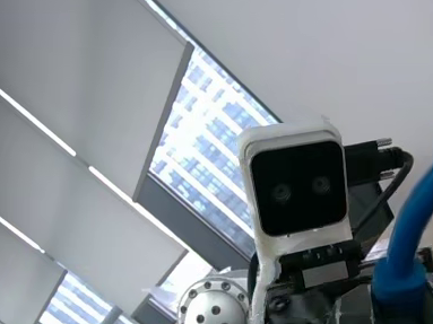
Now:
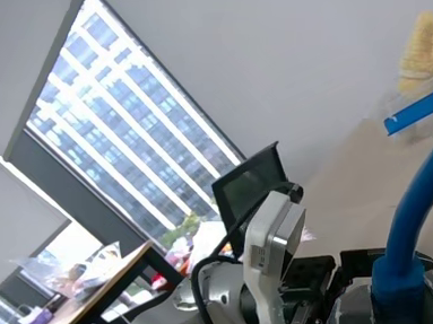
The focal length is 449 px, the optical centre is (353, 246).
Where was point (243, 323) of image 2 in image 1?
out of view
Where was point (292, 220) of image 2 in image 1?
moved
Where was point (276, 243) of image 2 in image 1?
moved
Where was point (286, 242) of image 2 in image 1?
moved
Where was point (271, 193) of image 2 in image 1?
moved
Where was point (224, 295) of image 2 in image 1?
hidden
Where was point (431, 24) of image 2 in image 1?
out of view
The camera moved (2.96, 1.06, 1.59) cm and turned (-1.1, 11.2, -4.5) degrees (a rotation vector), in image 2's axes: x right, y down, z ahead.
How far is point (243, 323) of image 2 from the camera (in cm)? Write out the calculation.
In image 1: out of view, so can't triangulate
Depth ~ 32.4 cm
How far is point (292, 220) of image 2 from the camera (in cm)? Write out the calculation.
In image 1: it moved, so can't triangulate
Depth ~ 27.8 cm
